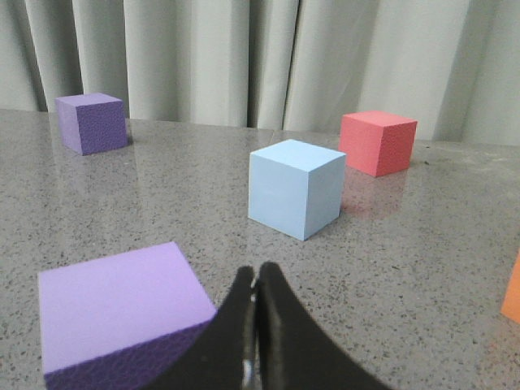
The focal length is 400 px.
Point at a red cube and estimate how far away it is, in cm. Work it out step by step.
Location: (376, 138)
Endpoints: (340, 136), (411, 150)
Size in the image = sqrt((411 - 340)**2 + (150 - 136)**2) = 72 px
Real size ~ 8.4 cm
Distance = focal length * real size / size in the image = 400 * 8.4 / 72 = 46.7 cm
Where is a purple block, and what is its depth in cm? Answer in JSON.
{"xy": [122, 314], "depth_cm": 15.3}
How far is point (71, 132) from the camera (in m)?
0.49
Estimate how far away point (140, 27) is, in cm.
61.0
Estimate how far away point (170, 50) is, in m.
0.64
